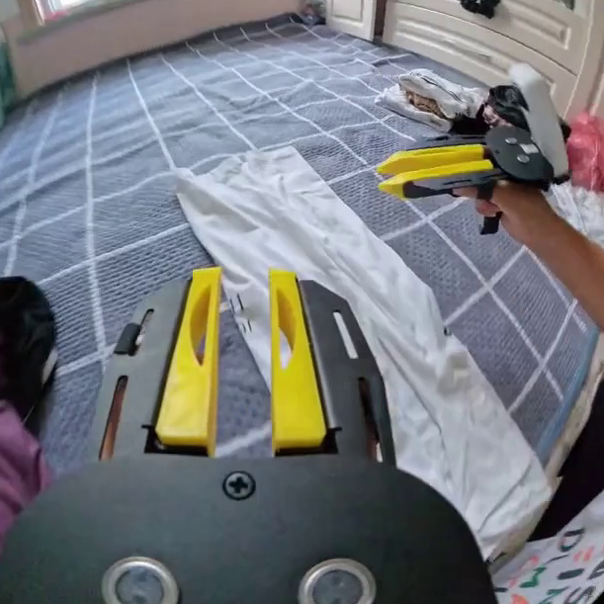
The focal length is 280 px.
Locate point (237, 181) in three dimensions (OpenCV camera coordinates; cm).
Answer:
(-11.1, -21.6, 45.7)

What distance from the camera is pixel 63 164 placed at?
46.4 cm

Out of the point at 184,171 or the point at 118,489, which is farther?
the point at 184,171

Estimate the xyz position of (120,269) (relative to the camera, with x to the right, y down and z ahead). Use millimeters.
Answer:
(-265, -44, 346)

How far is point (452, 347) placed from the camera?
329 mm

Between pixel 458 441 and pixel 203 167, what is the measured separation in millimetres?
603

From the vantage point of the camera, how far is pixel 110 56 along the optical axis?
0.864 metres

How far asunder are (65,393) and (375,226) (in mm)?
516

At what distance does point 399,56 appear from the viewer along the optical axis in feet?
3.209

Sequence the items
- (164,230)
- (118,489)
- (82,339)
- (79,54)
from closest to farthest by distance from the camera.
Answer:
1. (118,489)
2. (82,339)
3. (164,230)
4. (79,54)

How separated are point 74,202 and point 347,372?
601mm

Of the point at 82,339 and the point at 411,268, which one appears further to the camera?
the point at 411,268

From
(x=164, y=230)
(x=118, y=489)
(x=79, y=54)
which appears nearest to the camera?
(x=118, y=489)

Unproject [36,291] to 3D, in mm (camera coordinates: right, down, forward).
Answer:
(-370, -5, 272)

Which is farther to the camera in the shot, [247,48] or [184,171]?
[247,48]

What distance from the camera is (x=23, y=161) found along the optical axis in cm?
47.6

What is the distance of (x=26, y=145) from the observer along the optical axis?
524 mm

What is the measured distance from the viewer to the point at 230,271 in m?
0.357

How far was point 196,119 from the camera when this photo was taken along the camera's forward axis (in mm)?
586

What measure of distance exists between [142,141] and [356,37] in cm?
140.3

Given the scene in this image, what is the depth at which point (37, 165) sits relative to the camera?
465 millimetres

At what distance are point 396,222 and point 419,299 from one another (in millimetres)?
170

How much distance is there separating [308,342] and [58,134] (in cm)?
104.0
